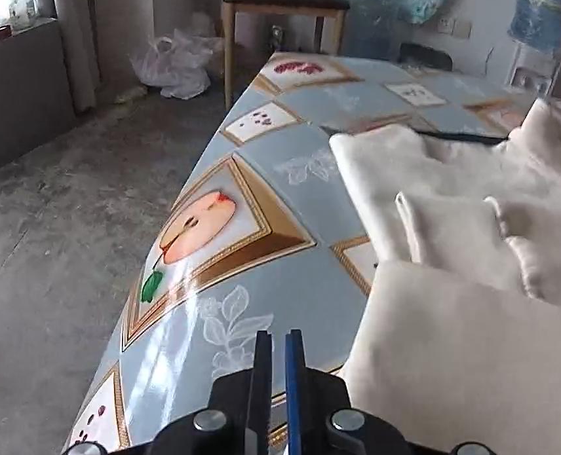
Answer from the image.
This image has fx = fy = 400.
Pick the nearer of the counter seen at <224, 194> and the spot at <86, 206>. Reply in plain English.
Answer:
In the comparison between the counter seen at <224, 194> and the spot at <86, 206>, the closer to the camera is the counter seen at <224, 194>.
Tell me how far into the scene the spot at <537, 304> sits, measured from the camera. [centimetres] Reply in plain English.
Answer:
The range from the camera to the spot at <537, 304> is 18.4 cm.
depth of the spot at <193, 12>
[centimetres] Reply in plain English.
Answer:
The camera depth at the spot at <193, 12> is 154.2 cm.
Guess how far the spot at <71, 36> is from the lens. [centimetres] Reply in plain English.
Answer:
The estimated depth of the spot at <71, 36> from the camera is 114.7 cm.
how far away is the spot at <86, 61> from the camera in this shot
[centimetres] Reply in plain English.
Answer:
The estimated depth of the spot at <86, 61> from the camera is 125.5 cm.
